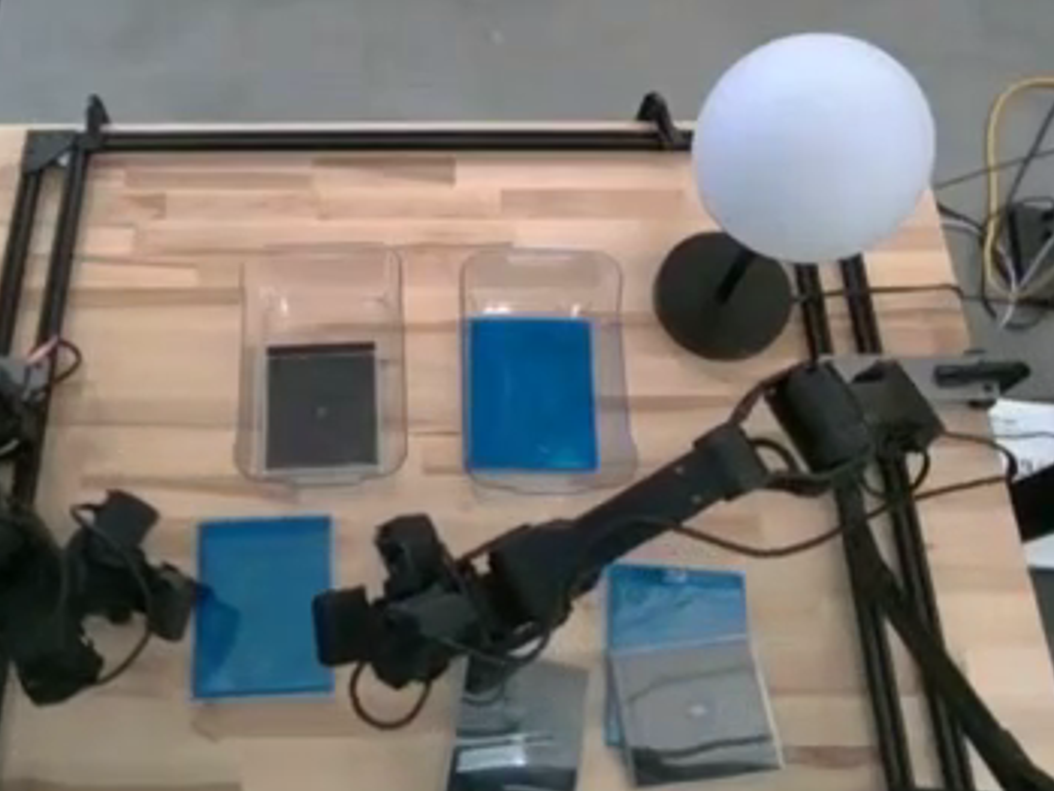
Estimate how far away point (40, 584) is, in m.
0.779
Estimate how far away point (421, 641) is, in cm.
71.8
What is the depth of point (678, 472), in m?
0.692
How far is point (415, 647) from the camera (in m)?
0.723
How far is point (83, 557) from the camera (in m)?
0.854
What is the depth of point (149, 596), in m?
0.852
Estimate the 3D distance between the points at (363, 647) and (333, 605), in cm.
4.6
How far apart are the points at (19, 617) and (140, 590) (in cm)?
12.6
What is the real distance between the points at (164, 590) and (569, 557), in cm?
35.9
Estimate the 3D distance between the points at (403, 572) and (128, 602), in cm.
25.3
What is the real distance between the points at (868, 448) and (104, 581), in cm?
63.9
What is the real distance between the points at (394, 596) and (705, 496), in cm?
31.0
